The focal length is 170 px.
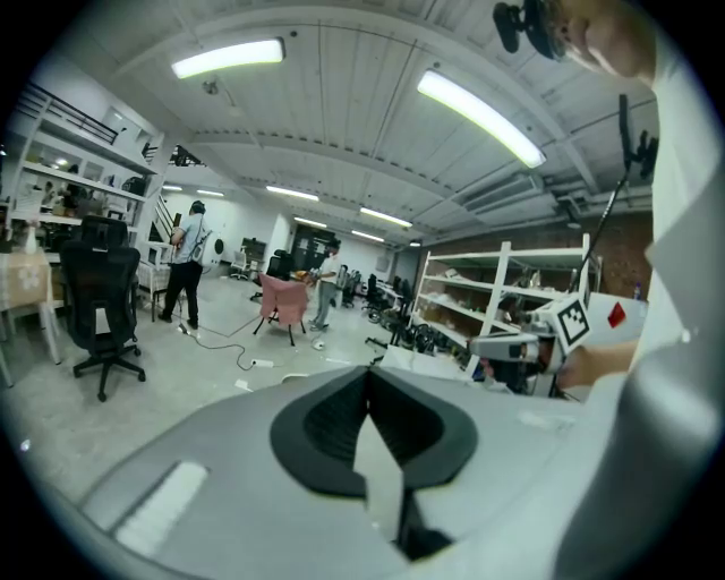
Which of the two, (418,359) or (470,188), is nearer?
(418,359)

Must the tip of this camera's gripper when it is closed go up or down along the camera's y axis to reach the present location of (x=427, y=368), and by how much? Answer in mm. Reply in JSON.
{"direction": "down", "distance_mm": 860}

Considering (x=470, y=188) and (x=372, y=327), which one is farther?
(x=372, y=327)

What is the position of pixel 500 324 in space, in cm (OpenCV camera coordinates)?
(162.2, 46.7, 171.8)

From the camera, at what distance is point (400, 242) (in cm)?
545.9

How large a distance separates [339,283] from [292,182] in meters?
3.07

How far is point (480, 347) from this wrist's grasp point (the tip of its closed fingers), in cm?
19.2

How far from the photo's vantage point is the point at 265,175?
11.407ft

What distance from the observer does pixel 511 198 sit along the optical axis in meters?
1.81

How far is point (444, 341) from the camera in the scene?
10.542ft

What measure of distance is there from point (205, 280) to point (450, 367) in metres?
5.70

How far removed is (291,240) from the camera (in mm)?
5441

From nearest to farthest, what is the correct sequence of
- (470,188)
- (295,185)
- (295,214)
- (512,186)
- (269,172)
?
(512,186)
(470,188)
(269,172)
(295,185)
(295,214)

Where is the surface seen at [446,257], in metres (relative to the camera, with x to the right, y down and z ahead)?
(1.621, -0.557, 3.176)

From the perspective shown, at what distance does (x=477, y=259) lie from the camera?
101.63 inches

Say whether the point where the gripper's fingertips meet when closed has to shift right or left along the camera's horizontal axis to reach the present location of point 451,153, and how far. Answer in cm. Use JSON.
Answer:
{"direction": "right", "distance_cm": 113.4}

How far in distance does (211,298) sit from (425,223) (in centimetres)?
550.2

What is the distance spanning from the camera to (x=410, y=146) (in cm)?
190.0

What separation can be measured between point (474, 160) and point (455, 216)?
6.328ft

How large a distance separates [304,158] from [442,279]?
3502 mm

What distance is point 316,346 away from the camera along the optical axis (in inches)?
91.44

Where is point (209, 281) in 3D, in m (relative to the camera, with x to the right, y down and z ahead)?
(-4.110, -0.113, 3.592)

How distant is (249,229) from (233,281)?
1.61 meters

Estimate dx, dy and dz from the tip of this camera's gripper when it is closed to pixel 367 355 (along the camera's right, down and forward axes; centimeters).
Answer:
(3.3, 102.5, 243.1)

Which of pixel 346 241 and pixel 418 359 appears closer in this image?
pixel 418 359

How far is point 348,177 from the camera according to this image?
318.8cm

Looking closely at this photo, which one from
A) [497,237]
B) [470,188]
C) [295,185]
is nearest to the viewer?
[470,188]
